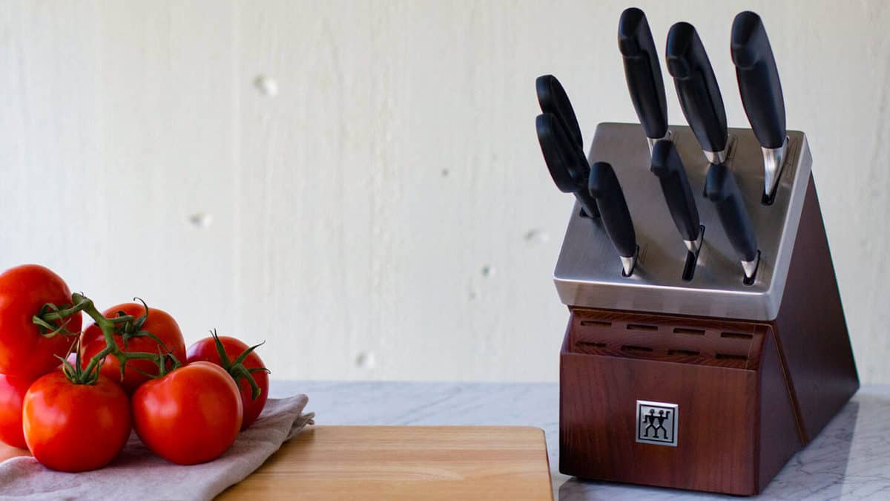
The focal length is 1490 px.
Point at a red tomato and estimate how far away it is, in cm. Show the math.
Position in the image: (188, 413)
Opposite edges: (135, 427), (240, 400)
Size in the image = √((240 - 135)² + (427 - 400)²) = 108 px
Actual size ≈ 6.6 cm
Depth = focal length × actual size / size in the image = 1490 × 6.6 / 108 = 91.1 cm
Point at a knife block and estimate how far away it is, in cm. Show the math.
Position in the image: (699, 332)
Opposite edges: (672, 485), (736, 129)
Size in the image = √((736 - 672)² + (485 - 129)²) = 362 px
Actual size ≈ 22.1 cm
Depth = focal length × actual size / size in the image = 1490 × 22.1 / 362 = 91.0 cm
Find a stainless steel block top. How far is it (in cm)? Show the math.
Position in the image: (667, 246)
Opposite edges: (557, 262), (801, 205)
Size in the image = √((801 - 557)² + (262 - 205)²) = 251 px
Actual size ≈ 15.3 cm
Depth = focal length × actual size / size in the image = 1490 × 15.3 / 251 = 90.8 cm
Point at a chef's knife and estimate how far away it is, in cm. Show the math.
Position in the image: (760, 92)
Opposite edges: (744, 12), (770, 195)
Size in the image = √((770 - 744)² + (195 - 12)²) = 185 px
Actual size ≈ 10.5 cm
Depth = focal length × actual size / size in the image = 1490 × 10.5 / 185 = 84.6 cm
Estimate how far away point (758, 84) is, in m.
0.841
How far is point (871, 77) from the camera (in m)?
1.221
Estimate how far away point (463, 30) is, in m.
1.279
